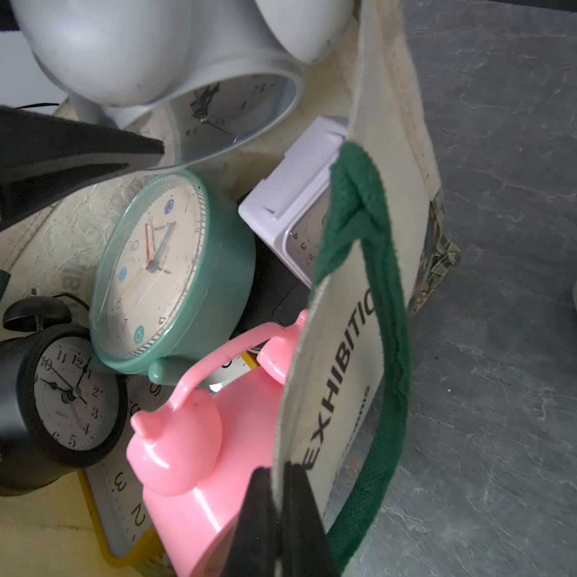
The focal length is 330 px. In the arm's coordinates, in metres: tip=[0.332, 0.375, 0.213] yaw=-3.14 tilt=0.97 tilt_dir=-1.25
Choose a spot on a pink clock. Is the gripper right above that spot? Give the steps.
Pink clock: pixel (203, 461)
Where the gripper would land: (383, 468)
Error right in the image: about -0.035 m
Error up in the image: about 0.005 m
Image right, in the arm's axes = (cos(yaw), sin(yaw)) = (cos(-3.14), sin(-3.14)) = (-1.000, -0.002)
Image up, in the arm's axes = (-sin(yaw), cos(yaw)) = (0.002, -1.000)
Move = error right * image right + error up * image up = -0.035 * (-1.000, -0.002) + 0.005 * (0.002, -1.000) = (0.035, -0.005) m
New position = tip + move = (0.332, 0.375) + (0.035, -0.005) = (0.367, 0.370) m
Length of the move = sqrt(0.035^2 + (-0.005)^2) = 0.035 m
Lined up (within 0.02 m)? 0.035 >= 0.02, so no
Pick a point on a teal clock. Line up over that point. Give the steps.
Teal clock: pixel (166, 266)
Where the gripper would land: (383, 468)
Error right in the image: about -0.088 m
Error up in the image: about 0.101 m
Image right, in the arm's axes = (cos(yaw), sin(yaw)) = (cos(-3.14), sin(-3.14)) = (-1.000, -0.002)
Image up, in the arm's axes = (-sin(yaw), cos(yaw)) = (0.002, -1.000)
Move = error right * image right + error up * image up = -0.088 * (-1.000, -0.002) + 0.101 * (0.002, -1.000) = (0.088, -0.101) m
New position = tip + move = (0.332, 0.375) + (0.088, -0.101) = (0.420, 0.274) m
Length of the move = sqrt(0.088^2 + (-0.101)^2) = 0.134 m
Lined up already (within 0.02 m)? 0.134 >= 0.02, so no
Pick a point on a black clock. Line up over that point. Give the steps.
Black clock: pixel (33, 404)
Where the gripper would land: (383, 468)
Error right in the image: about -0.154 m
Error up in the image: about 0.029 m
Image right, in the arm's axes = (cos(yaw), sin(yaw)) = (cos(-3.14), sin(-3.14)) = (-1.000, -0.002)
Image up, in the arm's axes = (-sin(yaw), cos(yaw)) = (0.002, -1.000)
Move = error right * image right + error up * image up = -0.154 * (-1.000, -0.002) + 0.029 * (0.002, -1.000) = (0.154, -0.029) m
New position = tip + move = (0.332, 0.375) + (0.154, -0.029) = (0.486, 0.346) m
Length of the move = sqrt(0.154^2 + (-0.029)^2) = 0.157 m
Lined up already (within 0.02 m)? 0.157 >= 0.02, so no
